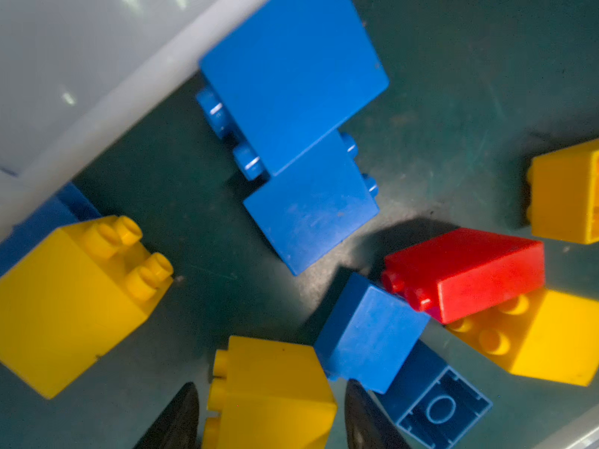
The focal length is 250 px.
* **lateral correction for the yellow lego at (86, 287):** 4.8 centimetres left
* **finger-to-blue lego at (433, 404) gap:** 7.8 centimetres
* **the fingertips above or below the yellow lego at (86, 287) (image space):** below
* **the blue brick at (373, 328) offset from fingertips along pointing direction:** 1.4 centimetres
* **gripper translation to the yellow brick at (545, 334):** 10.2 centimetres right, 1.8 centimetres up and 0.6 centimetres forward
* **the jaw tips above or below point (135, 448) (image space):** above
